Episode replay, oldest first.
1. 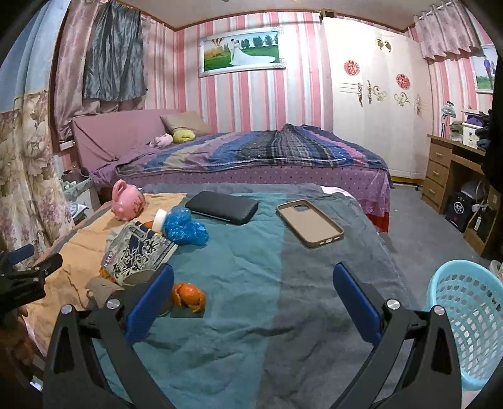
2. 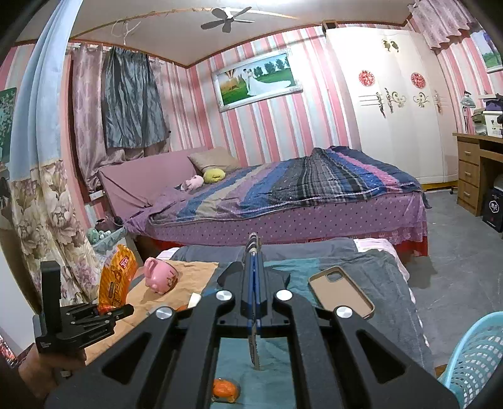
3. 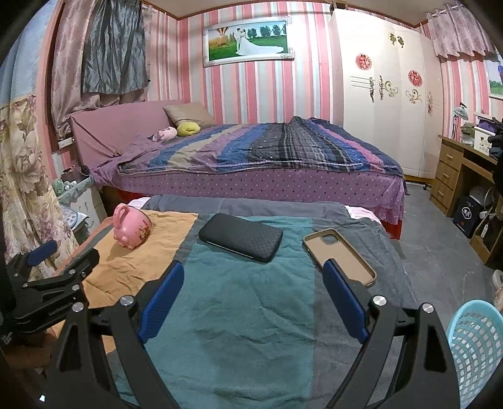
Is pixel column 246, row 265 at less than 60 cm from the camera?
yes
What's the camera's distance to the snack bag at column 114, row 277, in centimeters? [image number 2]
About 22.0 cm from the camera.
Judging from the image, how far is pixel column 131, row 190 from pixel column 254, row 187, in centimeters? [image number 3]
82.8 cm or so.
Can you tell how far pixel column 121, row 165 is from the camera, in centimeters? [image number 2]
157.5 cm, roughly.
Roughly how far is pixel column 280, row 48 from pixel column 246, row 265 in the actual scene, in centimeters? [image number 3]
It comes to 287.6 cm.
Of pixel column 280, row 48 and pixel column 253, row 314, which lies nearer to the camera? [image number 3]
Looks like pixel column 253, row 314.
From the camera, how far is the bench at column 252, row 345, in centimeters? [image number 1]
About 14.7 cm from the camera.
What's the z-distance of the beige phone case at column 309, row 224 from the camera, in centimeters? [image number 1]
I'd estimate 33.7 cm.
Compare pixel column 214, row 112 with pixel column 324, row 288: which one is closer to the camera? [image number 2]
Pixel column 324, row 288 is closest.
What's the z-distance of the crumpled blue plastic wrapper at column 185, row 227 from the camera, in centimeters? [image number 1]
31.1 cm, roughly.
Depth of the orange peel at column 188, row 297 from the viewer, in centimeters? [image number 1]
Its depth is about 18.4 cm.
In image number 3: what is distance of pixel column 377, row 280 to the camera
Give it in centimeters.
I'd say 23.9 cm.
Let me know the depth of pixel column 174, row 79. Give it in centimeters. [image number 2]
I'd say 239.9 cm.
